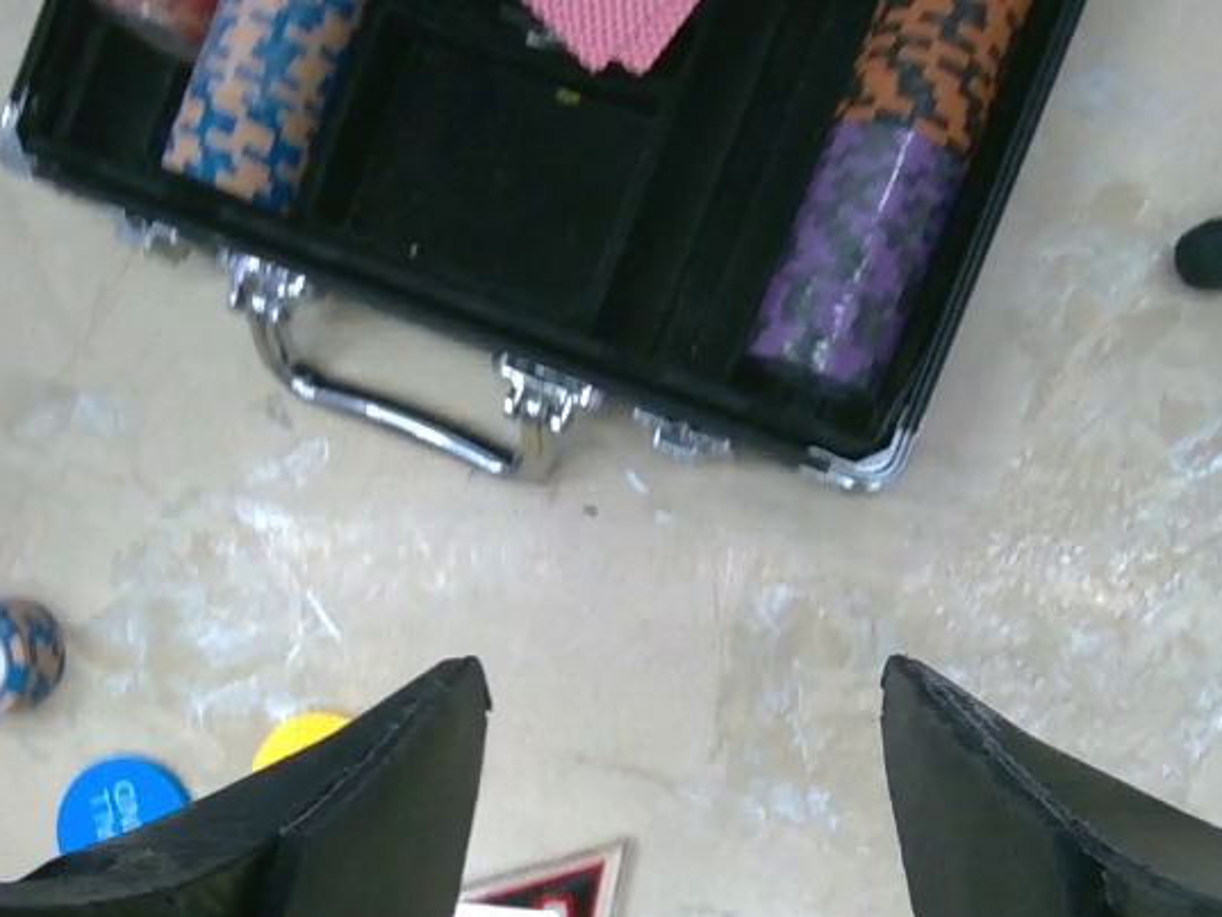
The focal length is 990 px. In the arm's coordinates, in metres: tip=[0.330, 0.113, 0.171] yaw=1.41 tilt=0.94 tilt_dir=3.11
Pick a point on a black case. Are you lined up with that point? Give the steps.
Black case: at (608, 221)
Going straight down, the gripper lands at: (773, 704)
Offset right in the image ~ -0.047 m
Offset up in the image ~ 0.147 m
Image right, in the arm's axes = (cos(yaw), sin(yaw)) = (cos(1.41), sin(1.41)) = (0.160, 0.987)
Image up, in the arm's axes = (-sin(yaw), cos(yaw)) = (-0.987, 0.160)
Move = offset right * image right + offset up * image up = -0.047 * (0.160, 0.987) + 0.147 * (-0.987, 0.160) = (-0.153, -0.023) m
Goal = tip + move = (0.330, 0.113) + (-0.153, -0.023) = (0.177, 0.090) m
Distance to move = sqrt((-0.153)**2 + (-0.023)**2) = 0.155 m
Lined up (within 0.02 m)? 0.155 >= 0.02, so no
